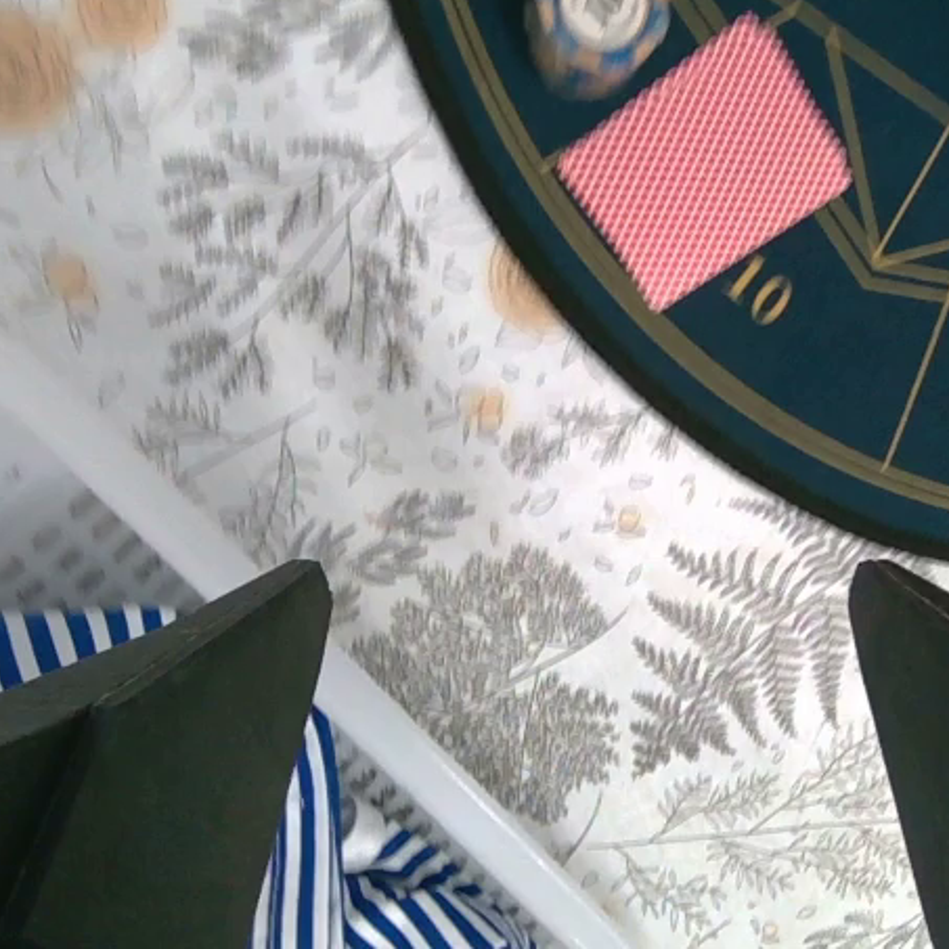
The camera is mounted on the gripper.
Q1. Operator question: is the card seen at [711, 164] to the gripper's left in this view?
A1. Nope.

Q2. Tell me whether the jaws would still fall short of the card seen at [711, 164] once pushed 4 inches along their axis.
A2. Yep.

